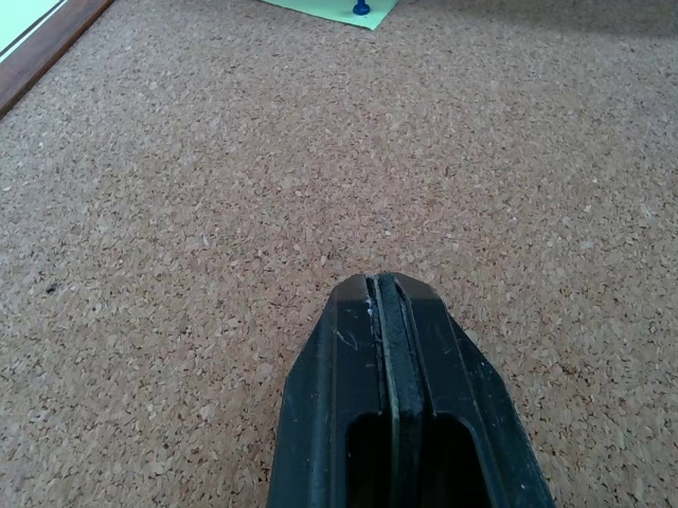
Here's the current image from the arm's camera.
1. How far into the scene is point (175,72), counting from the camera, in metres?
about 0.161 m
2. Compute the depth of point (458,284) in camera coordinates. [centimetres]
about 11.2 cm
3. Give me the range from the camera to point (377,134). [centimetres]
about 14.1 cm
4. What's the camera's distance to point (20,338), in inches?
about 4.1 in
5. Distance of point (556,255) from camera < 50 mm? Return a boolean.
false
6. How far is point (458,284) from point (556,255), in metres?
about 0.031 m
